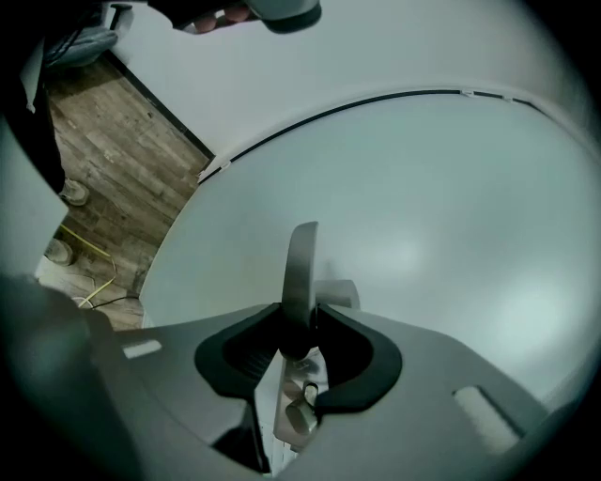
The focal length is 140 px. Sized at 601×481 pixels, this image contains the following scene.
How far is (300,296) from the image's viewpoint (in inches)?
3.43

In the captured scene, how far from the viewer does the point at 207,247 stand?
1.346 ft

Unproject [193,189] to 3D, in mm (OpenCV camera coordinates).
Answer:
(-745, -343, 818)

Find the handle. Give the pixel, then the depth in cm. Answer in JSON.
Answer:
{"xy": [301, 258], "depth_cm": 9.7}

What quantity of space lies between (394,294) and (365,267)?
0.176 feet

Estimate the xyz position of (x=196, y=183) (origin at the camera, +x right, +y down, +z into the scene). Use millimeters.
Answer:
(-738, -389, 832)

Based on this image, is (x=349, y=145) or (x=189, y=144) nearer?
(x=349, y=145)

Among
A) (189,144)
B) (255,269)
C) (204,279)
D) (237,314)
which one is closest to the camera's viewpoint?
(237,314)

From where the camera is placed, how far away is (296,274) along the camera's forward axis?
94mm

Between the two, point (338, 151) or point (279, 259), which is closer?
point (279, 259)

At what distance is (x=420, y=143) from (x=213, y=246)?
62.2cm

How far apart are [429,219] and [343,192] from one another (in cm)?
16.2

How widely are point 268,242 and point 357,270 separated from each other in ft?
0.623

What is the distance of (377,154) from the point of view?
27.5 cm

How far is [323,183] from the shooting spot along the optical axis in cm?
30.6

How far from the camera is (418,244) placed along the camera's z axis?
166 millimetres

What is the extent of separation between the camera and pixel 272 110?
54.0 centimetres

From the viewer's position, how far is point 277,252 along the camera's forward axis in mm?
278
